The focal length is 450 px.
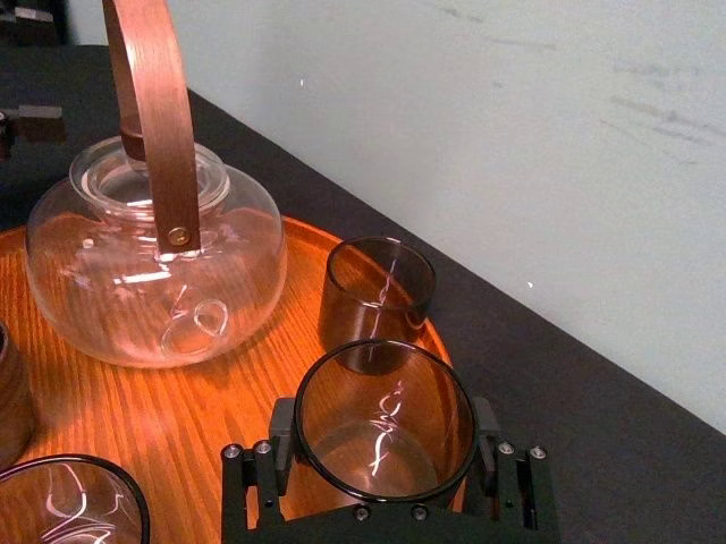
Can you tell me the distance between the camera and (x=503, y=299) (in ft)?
1.174

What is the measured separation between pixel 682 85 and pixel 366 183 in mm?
262

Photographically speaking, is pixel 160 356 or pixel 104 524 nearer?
pixel 104 524

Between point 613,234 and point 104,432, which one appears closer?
point 104,432

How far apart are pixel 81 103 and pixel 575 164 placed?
0.532 meters

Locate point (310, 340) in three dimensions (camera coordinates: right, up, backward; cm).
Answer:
(-3.6, -4.0, -28.9)

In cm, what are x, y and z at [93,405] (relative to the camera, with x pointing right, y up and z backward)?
(-14.2, -6.6, -23.1)

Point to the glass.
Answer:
(386, 419)

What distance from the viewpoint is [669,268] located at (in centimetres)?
28.2

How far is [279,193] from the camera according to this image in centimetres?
42.9

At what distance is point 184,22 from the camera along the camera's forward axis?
559mm

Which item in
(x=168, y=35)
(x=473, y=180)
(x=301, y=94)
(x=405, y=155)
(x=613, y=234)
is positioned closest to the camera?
(x=168, y=35)

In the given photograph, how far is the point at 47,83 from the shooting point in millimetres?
539

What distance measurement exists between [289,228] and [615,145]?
0.238 m

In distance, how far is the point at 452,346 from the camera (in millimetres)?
310

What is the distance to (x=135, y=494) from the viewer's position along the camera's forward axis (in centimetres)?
14.9

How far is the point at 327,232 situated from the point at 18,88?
44.6 centimetres

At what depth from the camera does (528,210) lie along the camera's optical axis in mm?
334
